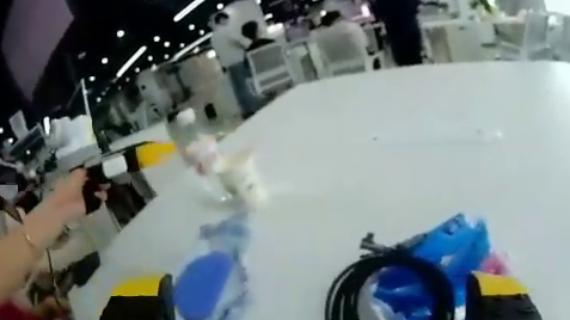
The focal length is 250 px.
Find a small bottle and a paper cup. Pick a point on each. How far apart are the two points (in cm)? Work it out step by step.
Small bottle: at (196, 145), depth ≈ 38.9 cm
Paper cup: at (236, 171), depth ≈ 36.1 cm
Offset in the image plane ≈ 9.2 cm
Depth offset = 38.9 - 36.1 = 2.8 cm
Straight-line distance = sqrt(offset in the image plane^2 + depth offset^2) = sqrt(9.2^2 + 2.8^2) = 9.6 cm
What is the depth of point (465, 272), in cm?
18.5
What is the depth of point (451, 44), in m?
2.372
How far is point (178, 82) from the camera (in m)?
4.435
